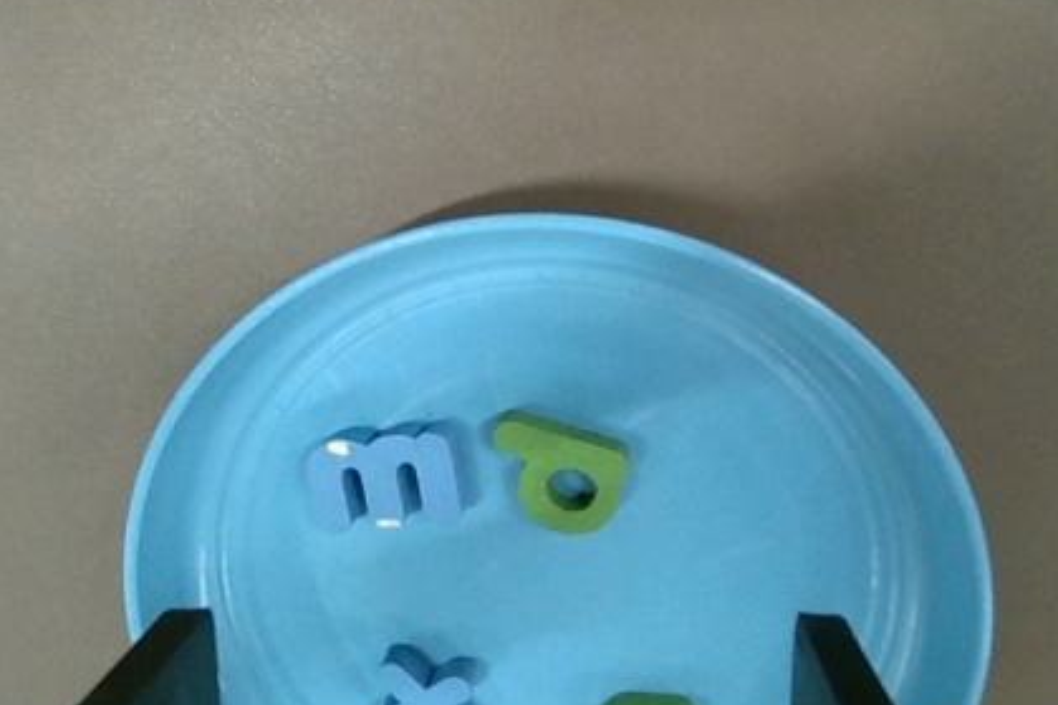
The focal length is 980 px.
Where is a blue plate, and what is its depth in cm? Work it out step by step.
Position in the image: (796, 483)
Edges: (127, 554), (986, 554)
Apparent size = 986 − 127 = 859 px
Real size ≈ 19.3 cm
Depth = focal length × real size / apparent size = 980 × 19.3 / 859 = 22.0 cm
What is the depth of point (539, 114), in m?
0.219
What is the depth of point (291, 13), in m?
0.216
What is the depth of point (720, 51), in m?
0.213
